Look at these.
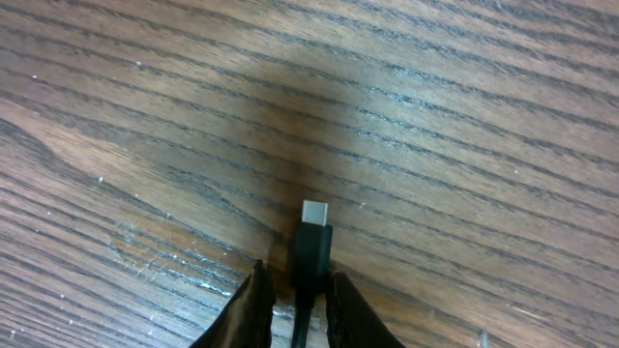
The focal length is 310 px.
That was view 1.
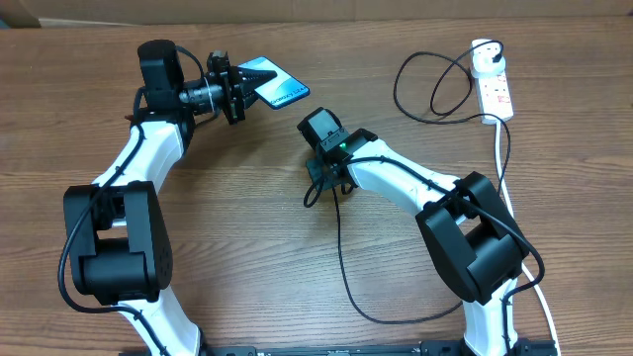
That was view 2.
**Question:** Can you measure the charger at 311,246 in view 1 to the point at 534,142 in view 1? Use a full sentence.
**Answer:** The estimated distance from the point at 534,142 in view 1 to the charger at 311,246 in view 1 is 7.7 centimeters.

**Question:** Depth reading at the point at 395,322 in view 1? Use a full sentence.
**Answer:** From the lens, the point at 395,322 in view 1 is about 10.5 centimeters away.

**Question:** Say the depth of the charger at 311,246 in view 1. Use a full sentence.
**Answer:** The camera's distance to the charger at 311,246 in view 1 comes out to 9.7 centimeters.

